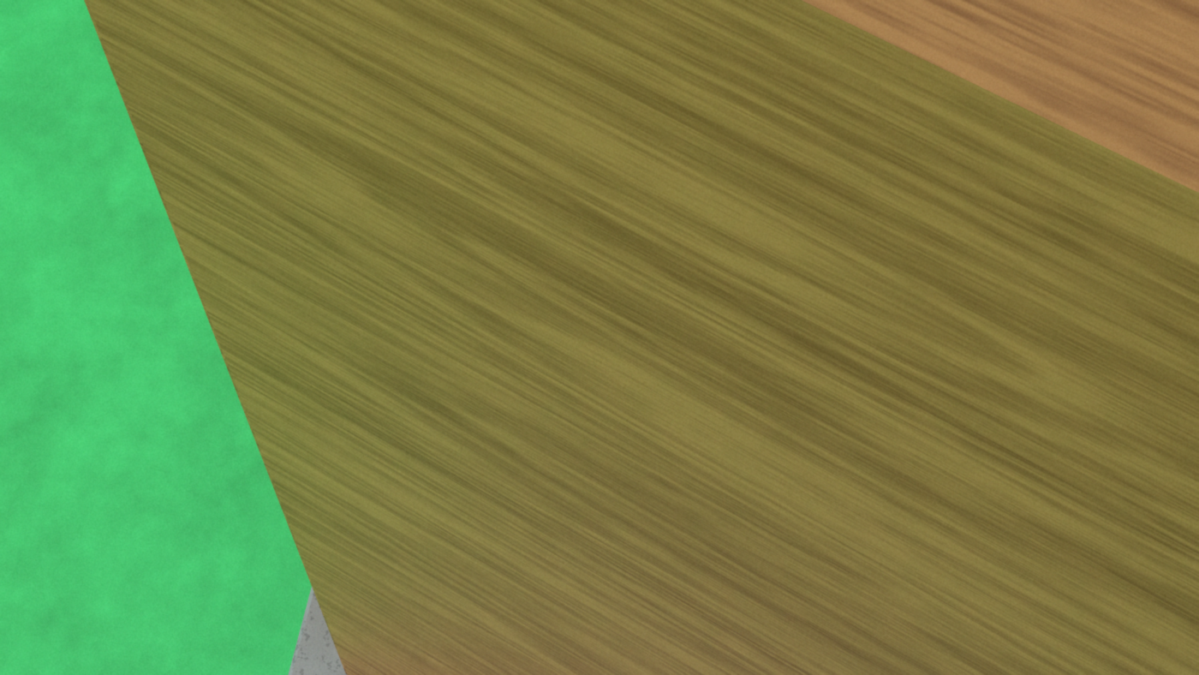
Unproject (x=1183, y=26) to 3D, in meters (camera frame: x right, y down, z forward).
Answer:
(0.082, -0.043, 0.268)

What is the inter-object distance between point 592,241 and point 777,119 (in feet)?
0.251

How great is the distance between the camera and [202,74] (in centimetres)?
40.6

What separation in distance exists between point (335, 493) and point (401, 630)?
11.5cm

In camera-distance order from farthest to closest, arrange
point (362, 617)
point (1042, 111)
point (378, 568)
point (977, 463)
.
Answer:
point (362, 617), point (378, 568), point (977, 463), point (1042, 111)

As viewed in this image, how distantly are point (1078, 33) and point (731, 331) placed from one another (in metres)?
0.113

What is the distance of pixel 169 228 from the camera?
5.580 feet

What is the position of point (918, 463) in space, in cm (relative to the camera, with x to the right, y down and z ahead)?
(6.1, 2.4, 36.6)

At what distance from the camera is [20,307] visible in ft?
5.461

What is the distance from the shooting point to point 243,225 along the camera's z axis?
464 mm

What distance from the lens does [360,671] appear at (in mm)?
809

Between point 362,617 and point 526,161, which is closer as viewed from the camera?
point 526,161

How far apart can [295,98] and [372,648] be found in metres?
0.410

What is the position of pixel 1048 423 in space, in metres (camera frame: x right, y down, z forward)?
(0.076, 0.015, 0.327)

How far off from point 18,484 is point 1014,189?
142.4 cm

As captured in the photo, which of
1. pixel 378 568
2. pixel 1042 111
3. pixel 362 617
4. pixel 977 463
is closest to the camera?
pixel 1042 111

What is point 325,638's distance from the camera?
0.858 meters

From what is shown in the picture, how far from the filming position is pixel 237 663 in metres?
1.519

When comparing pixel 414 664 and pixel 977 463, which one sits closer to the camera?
pixel 977 463

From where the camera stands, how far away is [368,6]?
34.2 cm

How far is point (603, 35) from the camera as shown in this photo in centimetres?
30.7

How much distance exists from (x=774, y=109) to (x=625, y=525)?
0.677ft

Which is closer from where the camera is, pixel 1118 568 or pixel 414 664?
pixel 1118 568
